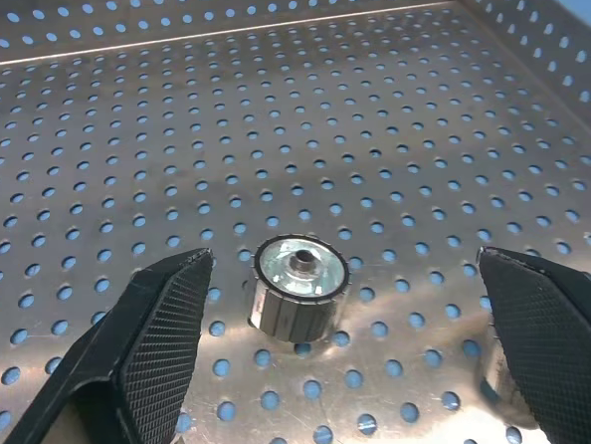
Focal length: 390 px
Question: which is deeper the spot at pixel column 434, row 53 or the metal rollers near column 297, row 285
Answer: spot at pixel column 434, row 53

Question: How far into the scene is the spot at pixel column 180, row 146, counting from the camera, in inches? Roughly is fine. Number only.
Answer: 11

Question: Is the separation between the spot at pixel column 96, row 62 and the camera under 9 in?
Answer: no

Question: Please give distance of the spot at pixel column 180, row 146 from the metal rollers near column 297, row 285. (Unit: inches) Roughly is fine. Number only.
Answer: 6

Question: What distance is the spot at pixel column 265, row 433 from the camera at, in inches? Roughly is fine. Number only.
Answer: 7

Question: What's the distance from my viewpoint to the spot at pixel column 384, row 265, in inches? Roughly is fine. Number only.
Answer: 9

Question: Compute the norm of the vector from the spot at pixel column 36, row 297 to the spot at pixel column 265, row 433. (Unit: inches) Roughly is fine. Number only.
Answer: 5

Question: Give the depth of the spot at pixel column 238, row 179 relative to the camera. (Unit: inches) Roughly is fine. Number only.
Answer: 10

